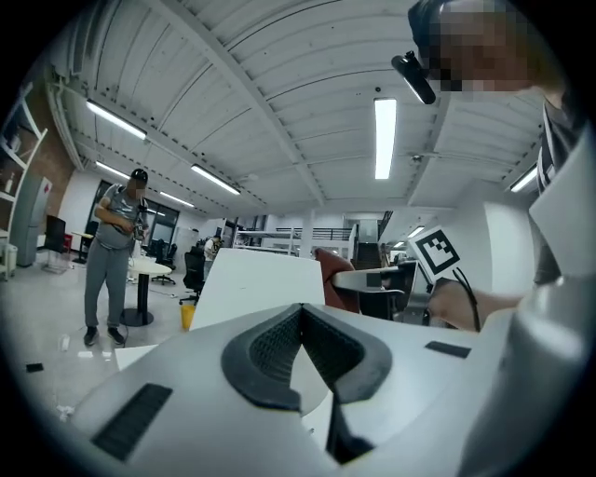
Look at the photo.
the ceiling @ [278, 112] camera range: 1427mm
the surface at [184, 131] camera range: 1637mm
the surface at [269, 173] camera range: 2792mm
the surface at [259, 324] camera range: 84mm
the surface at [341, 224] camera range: 5826mm
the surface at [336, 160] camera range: 2180mm
